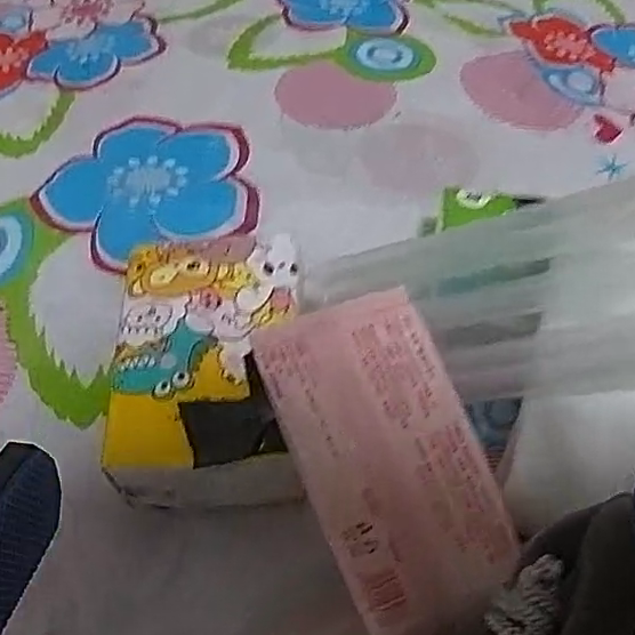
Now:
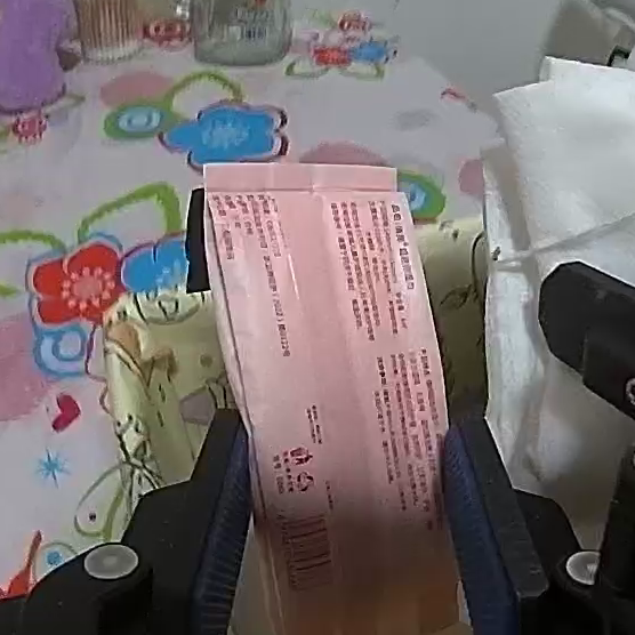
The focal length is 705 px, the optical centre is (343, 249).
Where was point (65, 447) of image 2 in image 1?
[618, 154]
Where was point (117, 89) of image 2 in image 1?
out of view
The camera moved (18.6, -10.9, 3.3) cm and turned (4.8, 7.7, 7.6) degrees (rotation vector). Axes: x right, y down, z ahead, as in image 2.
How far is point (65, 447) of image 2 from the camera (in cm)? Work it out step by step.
Same point in image 1: (618, 154)
Lens distortion: too large to triangulate
Depth by eye ≈ 26.3 cm
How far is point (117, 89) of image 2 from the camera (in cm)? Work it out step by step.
Same point in image 1: out of view, so can't triangulate
Depth by eye ≈ 50.3 cm
